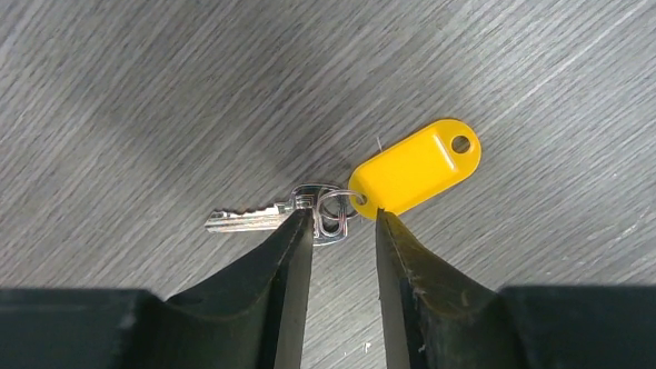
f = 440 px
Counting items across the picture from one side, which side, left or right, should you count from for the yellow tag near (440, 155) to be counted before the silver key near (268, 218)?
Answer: right
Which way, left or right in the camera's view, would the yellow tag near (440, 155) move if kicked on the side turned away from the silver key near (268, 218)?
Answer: left
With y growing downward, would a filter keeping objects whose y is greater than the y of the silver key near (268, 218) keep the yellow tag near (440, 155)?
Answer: no
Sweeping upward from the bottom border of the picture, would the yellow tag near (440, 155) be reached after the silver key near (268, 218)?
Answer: yes
